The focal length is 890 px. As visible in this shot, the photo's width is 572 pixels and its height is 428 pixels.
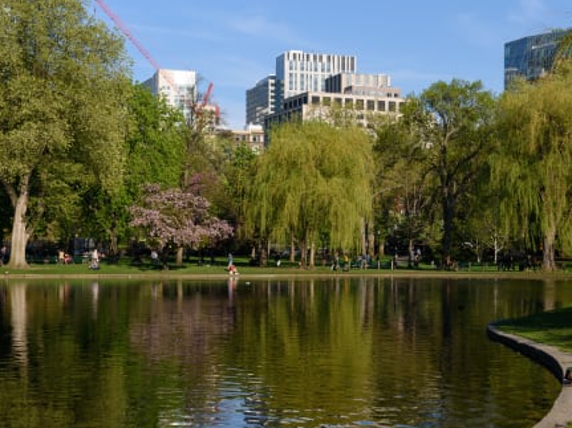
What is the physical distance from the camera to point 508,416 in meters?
15.1

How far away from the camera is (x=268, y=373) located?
20.1 metres

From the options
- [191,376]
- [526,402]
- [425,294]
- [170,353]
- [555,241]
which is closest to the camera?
[526,402]

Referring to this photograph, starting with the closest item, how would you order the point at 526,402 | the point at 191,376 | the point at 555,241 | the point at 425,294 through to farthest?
the point at 526,402 < the point at 191,376 < the point at 425,294 < the point at 555,241

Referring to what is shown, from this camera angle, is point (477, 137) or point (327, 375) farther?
point (477, 137)

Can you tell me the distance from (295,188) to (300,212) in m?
2.40

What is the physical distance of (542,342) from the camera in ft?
77.7

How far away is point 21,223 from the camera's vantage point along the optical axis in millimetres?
66432

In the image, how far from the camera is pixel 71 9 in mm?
65068

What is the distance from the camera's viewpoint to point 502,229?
228 ft

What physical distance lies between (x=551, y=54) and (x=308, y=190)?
41631mm

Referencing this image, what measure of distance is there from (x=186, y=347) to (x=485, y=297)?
1066 inches

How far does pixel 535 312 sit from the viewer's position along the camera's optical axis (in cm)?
3674

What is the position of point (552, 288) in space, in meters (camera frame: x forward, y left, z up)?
(56.54, -17.10, -4.76)

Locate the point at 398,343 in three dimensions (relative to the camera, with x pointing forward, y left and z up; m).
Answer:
(25.81, -3.30, -3.80)

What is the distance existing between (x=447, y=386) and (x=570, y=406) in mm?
4165

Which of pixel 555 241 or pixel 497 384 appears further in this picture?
pixel 555 241

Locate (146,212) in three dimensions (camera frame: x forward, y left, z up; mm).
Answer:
(78194, 12122, 75)

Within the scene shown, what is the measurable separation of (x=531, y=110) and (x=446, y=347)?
146ft

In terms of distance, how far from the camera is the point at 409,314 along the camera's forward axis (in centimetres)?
3613

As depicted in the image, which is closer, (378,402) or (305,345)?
(378,402)

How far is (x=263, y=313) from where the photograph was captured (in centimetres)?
3623

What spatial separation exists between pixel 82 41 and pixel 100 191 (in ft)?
53.2
